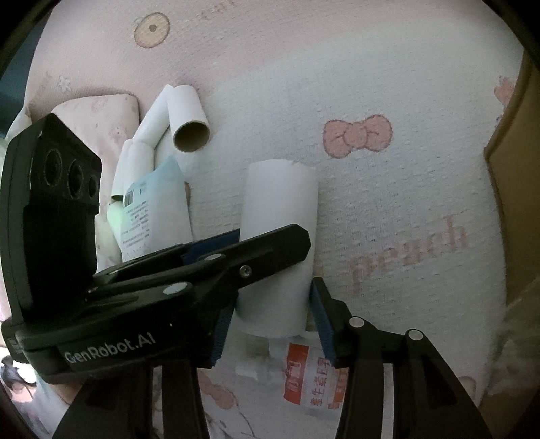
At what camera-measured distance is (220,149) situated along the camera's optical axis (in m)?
0.193

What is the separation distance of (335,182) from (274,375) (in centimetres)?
14.7

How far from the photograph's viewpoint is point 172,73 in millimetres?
214

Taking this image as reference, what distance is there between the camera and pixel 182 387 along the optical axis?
0.152 ft

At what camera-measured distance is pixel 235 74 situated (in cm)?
20.9

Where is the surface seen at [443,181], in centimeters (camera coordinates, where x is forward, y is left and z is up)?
(9.6, -11.1, 2.8)

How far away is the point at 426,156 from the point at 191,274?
0.152 metres

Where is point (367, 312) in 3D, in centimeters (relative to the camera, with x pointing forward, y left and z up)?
(11.0, -5.9, -5.3)

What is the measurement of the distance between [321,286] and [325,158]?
3.44 inches

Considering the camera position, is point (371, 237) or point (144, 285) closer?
point (144, 285)

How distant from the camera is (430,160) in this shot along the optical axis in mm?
101

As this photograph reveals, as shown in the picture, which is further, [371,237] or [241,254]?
[371,237]

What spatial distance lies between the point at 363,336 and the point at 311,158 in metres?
0.121

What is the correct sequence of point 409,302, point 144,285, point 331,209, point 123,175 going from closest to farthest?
point 144,285 → point 409,302 → point 331,209 → point 123,175

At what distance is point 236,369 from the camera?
0.478 ft

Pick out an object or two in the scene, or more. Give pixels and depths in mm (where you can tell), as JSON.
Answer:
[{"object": "red-labelled packet", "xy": [314, 378]}, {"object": "white cardboard tube", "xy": [280, 209], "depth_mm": 114}, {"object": "blue-white printed packet", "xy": [149, 203]}, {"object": "cardboard box", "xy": [513, 169]}]

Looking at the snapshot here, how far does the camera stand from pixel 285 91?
168 millimetres

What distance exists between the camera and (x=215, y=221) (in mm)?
181
